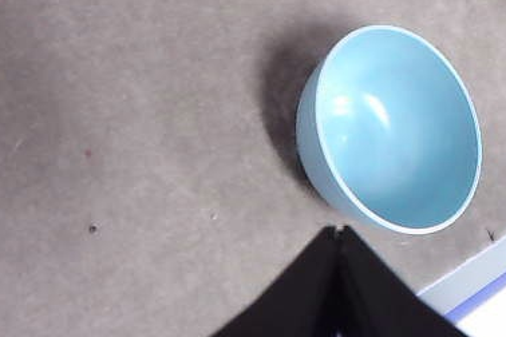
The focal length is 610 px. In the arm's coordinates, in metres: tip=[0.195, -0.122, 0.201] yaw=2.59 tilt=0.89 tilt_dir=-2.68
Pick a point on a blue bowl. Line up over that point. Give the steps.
Blue bowl: pixel (387, 122)
Going straight down, the gripper lands at: (104, 318)
Offset right in the image ≈ 0.157 m
Offset up in the image ≈ 0.124 m
Image right, in the arm's axes = (cos(yaw), sin(yaw)) = (cos(2.59), sin(2.59)) = (-0.852, 0.524)
Image up, in the arm's axes = (-sin(yaw), cos(yaw)) = (-0.524, -0.852)
Move = offset right × image right + offset up × image up = 0.157 × (-0.852, 0.524) + 0.124 × (-0.524, -0.852) = (-0.199, -0.023) m
New position = tip + move = (0.195, -0.122) + (-0.199, -0.023) = (-0.004, -0.145) m
Length of the move = √((-0.199)² + (-0.023)²) = 0.200 m
Already lined up (within 0.02 m)? 0.200 ≥ 0.02, so no
